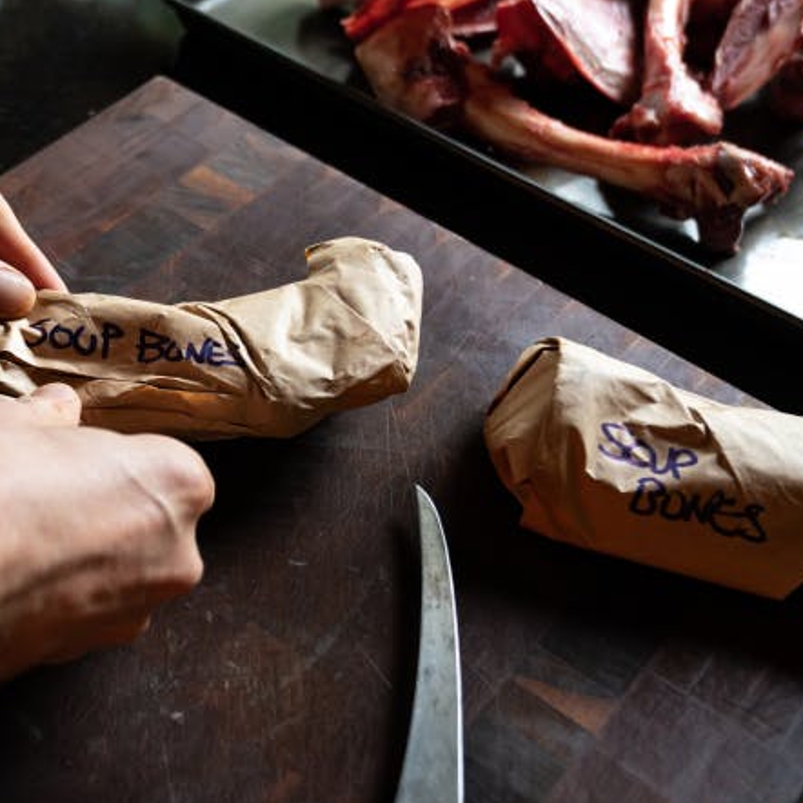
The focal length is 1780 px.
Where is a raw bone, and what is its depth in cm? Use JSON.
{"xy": [629, 164], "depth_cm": 102.1}
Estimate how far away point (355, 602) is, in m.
0.796
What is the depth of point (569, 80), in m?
1.103
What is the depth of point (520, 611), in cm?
79.8
